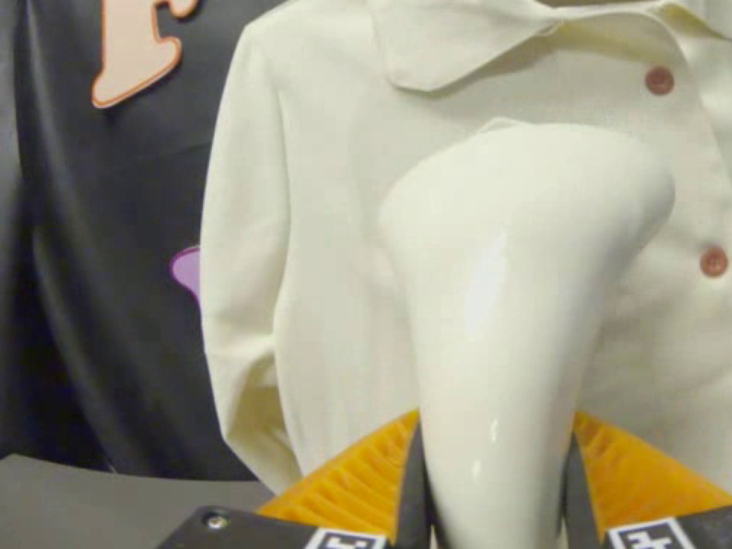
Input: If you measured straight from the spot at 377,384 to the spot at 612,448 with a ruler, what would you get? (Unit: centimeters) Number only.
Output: 11.7
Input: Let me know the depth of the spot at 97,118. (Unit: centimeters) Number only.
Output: 57.6
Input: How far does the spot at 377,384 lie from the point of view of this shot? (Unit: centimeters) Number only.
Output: 20.6
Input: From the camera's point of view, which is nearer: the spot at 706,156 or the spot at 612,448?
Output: spot at 612,448
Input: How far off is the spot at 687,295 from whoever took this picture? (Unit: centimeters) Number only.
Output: 17.2
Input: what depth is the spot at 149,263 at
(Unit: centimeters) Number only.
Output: 60.9
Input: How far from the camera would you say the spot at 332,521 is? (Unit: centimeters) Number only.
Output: 8.9
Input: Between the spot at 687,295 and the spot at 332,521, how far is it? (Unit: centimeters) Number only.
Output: 17.4
